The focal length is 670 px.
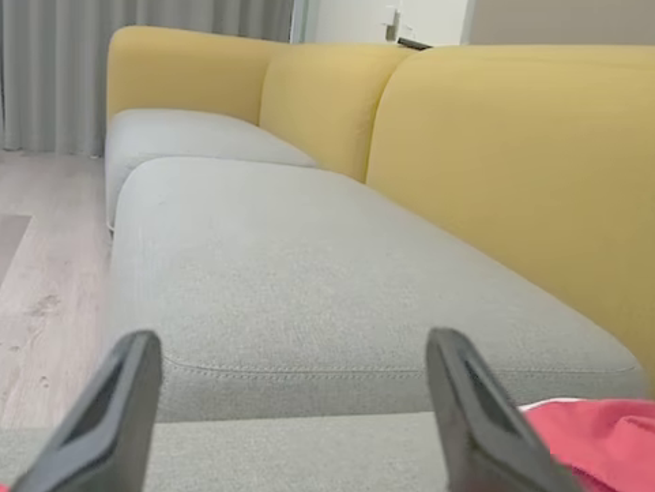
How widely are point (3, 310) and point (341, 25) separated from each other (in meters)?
1.938

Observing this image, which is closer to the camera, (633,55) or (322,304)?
(322,304)

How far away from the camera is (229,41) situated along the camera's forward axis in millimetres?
2781

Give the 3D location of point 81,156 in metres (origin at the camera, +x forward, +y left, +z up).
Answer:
(3.345, 1.246, 0.453)

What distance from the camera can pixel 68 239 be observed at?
1978mm

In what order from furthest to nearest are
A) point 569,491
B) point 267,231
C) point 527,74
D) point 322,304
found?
point 527,74
point 267,231
point 322,304
point 569,491

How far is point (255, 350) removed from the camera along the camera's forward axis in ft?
1.941

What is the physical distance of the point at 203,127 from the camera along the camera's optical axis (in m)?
2.125

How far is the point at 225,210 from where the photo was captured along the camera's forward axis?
996 mm

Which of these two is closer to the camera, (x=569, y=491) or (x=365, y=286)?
(x=569, y=491)

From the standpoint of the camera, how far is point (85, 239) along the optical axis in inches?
78.78

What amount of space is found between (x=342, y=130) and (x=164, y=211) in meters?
0.918

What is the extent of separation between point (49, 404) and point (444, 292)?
0.709 meters

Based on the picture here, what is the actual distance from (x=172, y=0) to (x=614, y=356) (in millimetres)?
3170

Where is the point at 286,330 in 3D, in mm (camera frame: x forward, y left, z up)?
(624, 39, -80)

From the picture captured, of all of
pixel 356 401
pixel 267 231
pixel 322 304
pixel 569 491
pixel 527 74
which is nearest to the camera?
pixel 569 491

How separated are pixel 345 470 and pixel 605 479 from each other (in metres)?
0.134

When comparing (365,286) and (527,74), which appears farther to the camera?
(527,74)

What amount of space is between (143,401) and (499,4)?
1865mm

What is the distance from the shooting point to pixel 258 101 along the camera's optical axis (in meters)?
2.757

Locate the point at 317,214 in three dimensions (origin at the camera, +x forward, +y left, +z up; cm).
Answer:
(102.3, 1.5, 4.6)

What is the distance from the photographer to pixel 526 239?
1050 millimetres

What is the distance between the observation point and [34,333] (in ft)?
4.359
